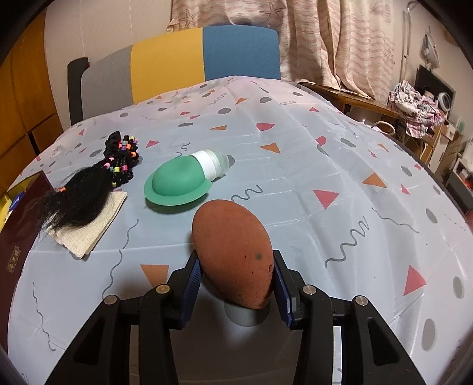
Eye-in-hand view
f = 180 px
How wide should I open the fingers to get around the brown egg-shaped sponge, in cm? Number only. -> 4.3
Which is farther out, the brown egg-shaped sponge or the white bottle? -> white bottle
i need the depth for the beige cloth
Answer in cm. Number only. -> 13.0
